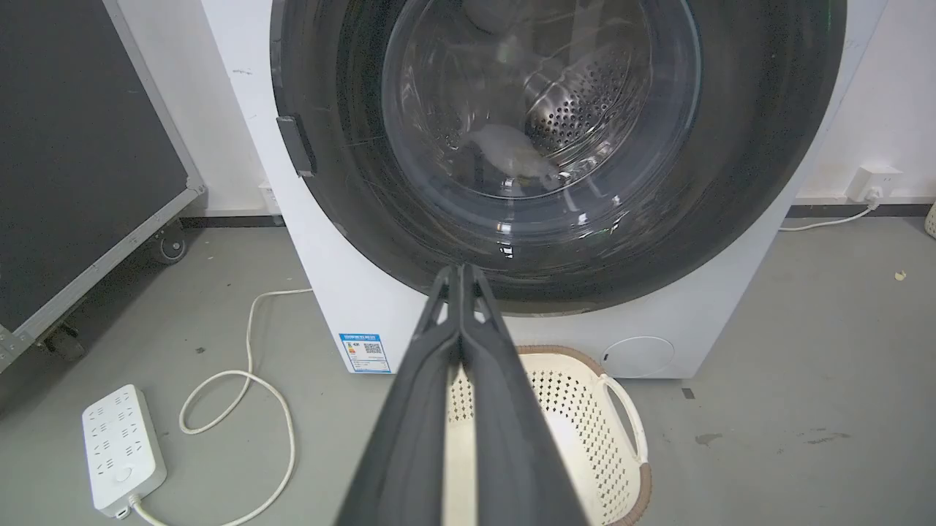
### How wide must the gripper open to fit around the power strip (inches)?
Approximately 4.6 in

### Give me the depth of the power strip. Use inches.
Approximately 22.4 in

